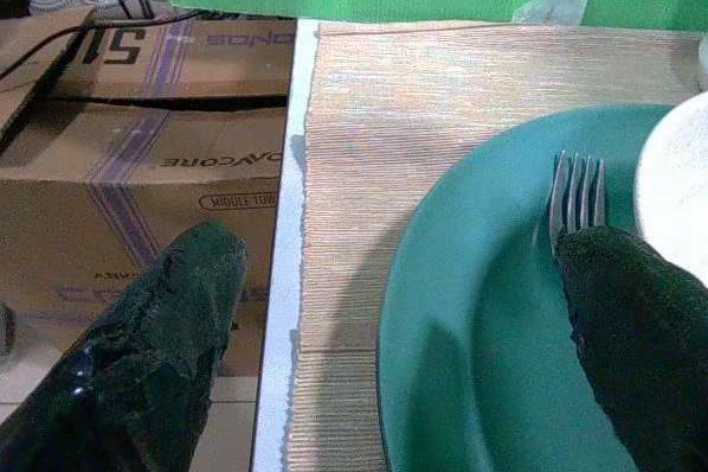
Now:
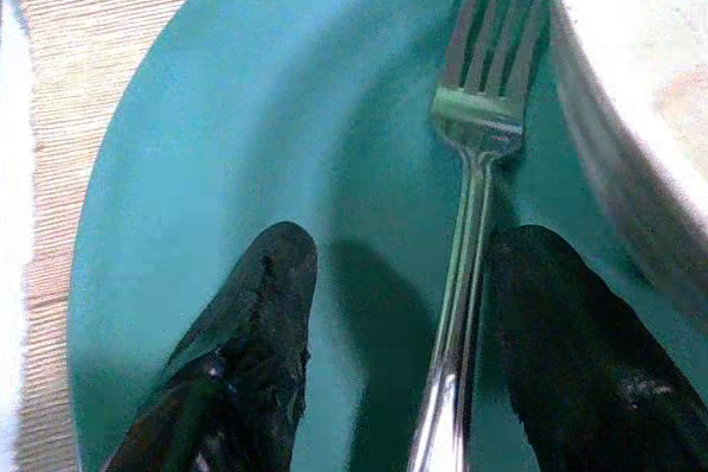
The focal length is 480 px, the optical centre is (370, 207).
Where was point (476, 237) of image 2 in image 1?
hidden
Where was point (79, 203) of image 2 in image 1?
[330, 288]
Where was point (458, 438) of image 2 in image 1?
out of view
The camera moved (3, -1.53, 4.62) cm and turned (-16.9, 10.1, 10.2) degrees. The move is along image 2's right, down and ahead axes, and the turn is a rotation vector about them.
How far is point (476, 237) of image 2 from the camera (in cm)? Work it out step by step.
Same point in image 1: hidden, so can't triangulate
Depth by eye ≈ 10.8 cm
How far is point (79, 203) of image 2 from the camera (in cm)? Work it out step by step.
Same point in image 1: (330, 288)
Lens distortion: small
Corrected for the turn = (330, 288) rotated by (16.9, -10.1, -10.2) degrees = (246, 160)
Disparity in x = 246 - 79 = 167 px
Pixels from centre = 246 - 370 = -124 px
Depth = (focal length * move right - pixels from centre * move ahead) / disparity = (480 * 3 - (-124) * 4.62) / 167 = (1440 - (-572.88)) / 167 = 2012.88 / 167 = 12.1 cm
